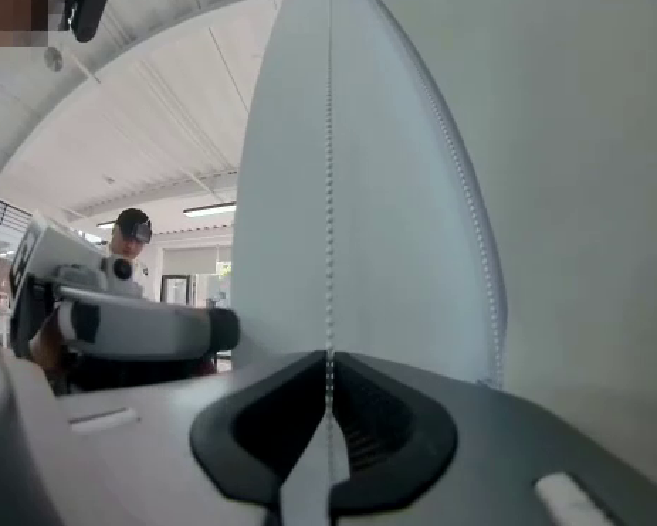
the spot at pixel 205,149 depth value (centimeters)	223
the spot at pixel 361,339 camera range (centimeters)	15
depth reading for the spot at pixel 277,272 (centimeters)	16
proximity winner the spot at pixel 413,359 vs the spot at pixel 417,125	spot at pixel 413,359
the spot at pixel 423,336 observed depth (centimeters)	15
the spot at pixel 352,60 z distance from camera (centimeters)	20
straight-line distance the spot at pixel 361,339 to the spot at pixel 277,272 (centimeters)	8
